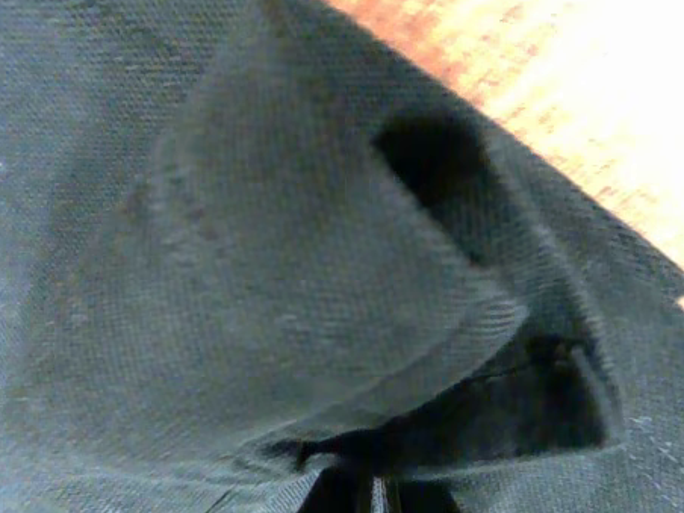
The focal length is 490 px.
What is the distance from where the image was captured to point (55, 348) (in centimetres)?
9.5

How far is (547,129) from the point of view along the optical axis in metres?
0.064

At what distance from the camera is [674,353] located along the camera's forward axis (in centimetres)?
7.6

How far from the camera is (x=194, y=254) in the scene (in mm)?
79

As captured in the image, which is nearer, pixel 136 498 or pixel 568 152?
pixel 568 152

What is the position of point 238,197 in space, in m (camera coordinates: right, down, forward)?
(-0.015, -0.009, 0.075)

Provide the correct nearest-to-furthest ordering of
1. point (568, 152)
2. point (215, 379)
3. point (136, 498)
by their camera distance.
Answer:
1. point (568, 152)
2. point (215, 379)
3. point (136, 498)

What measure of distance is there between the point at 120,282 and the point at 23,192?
0.067 feet

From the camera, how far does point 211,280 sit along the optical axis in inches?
3.14

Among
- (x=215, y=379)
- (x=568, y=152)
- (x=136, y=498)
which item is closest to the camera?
(x=568, y=152)

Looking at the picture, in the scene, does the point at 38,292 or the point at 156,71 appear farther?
the point at 38,292

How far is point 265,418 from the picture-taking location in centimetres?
8.7

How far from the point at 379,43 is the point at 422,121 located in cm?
1.2

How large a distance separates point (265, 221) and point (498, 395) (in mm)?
49

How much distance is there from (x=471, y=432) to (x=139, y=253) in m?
0.063

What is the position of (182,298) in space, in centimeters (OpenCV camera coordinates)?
(-2.6, 0.7, 8.2)

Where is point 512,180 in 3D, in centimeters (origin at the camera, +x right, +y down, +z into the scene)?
(2.4, -1.1, 6.8)

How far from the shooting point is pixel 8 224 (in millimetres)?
87

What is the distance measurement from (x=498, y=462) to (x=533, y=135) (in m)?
0.055

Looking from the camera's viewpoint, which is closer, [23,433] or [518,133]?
[518,133]

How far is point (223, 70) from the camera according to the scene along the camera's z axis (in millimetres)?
69

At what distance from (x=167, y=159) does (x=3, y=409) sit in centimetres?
6.8

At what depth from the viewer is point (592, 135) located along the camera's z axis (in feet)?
0.208
